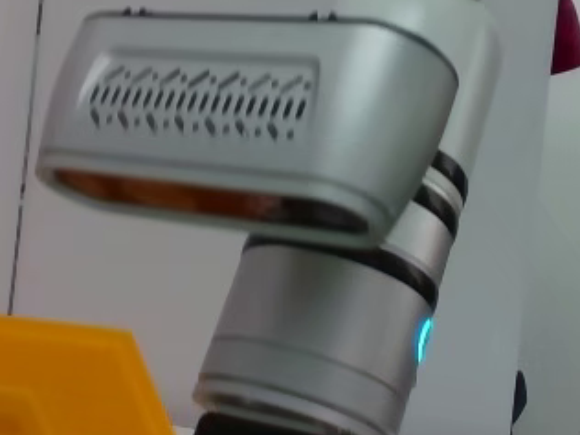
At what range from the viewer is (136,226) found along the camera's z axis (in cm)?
88.0

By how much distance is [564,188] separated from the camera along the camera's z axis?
7.993ft

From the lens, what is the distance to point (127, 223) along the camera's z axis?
0.88m

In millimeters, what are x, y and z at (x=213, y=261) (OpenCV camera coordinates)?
(-59, 34, 873)

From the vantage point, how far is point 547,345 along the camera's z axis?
8.049ft

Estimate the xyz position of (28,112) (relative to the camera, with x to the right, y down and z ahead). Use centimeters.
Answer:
(-20.6, -8.3, 89.8)

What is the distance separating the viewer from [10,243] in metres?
0.90

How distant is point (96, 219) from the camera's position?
0.89m

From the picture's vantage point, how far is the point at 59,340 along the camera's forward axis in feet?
1.93

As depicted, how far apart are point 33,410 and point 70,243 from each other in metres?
0.45

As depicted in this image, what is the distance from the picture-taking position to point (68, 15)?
0.89 meters

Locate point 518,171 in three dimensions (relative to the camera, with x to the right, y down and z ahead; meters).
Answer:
(0.171, -0.034, 0.827)

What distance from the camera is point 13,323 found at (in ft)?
1.95
